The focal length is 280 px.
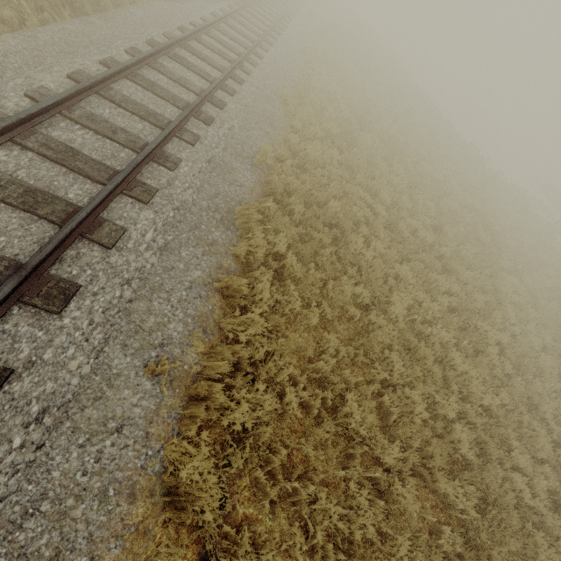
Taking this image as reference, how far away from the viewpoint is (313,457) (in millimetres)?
4000

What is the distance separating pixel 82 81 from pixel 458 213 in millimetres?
14681

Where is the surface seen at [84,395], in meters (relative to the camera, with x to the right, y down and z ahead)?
(-2.10, 1.23, 3.00)

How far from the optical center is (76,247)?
12.0 feet

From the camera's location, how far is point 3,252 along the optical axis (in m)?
3.25

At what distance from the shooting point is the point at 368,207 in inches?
381

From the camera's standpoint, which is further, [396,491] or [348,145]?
[348,145]

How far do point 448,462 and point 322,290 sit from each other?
4.15m

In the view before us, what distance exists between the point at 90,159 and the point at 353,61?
2326 cm

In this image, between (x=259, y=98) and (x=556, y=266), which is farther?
(x=556, y=266)

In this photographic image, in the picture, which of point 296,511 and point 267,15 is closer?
point 296,511

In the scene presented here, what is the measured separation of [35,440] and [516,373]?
421 inches

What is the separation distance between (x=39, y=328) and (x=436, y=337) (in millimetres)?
7448

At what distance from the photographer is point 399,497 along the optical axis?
415cm

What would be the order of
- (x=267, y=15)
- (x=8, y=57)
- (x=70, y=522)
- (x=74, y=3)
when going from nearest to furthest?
(x=70, y=522)
(x=8, y=57)
(x=74, y=3)
(x=267, y=15)

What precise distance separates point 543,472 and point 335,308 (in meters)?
6.00

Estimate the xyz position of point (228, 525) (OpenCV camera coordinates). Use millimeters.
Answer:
(-636, 2985, 3418)

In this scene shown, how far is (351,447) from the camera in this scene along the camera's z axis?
4551 millimetres

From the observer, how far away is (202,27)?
930cm

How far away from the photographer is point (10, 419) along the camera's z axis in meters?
2.56

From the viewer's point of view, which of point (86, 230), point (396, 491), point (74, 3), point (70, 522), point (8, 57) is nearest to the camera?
point (70, 522)

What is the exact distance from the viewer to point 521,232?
15.1 metres

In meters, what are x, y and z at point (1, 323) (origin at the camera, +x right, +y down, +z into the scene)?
(-2.87, 0.45, 2.88)
